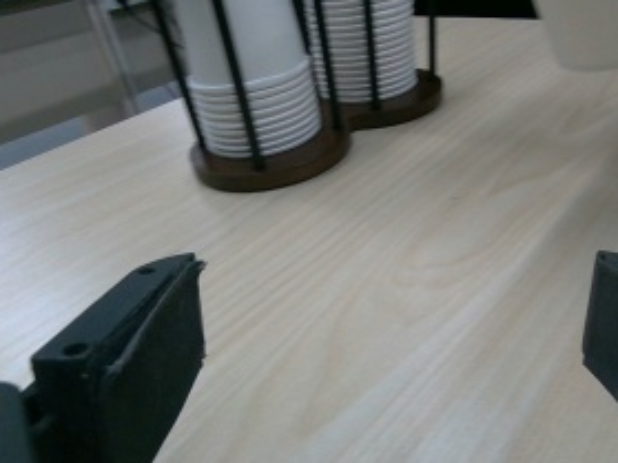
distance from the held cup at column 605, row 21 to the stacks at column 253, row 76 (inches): 7
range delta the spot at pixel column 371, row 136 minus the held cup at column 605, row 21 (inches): 6
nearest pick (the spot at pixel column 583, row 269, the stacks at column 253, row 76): spot at pixel column 583, row 269
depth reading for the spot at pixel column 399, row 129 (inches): 13
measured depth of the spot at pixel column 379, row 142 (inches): 12
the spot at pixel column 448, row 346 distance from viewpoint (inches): 7
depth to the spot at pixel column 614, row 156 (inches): 10
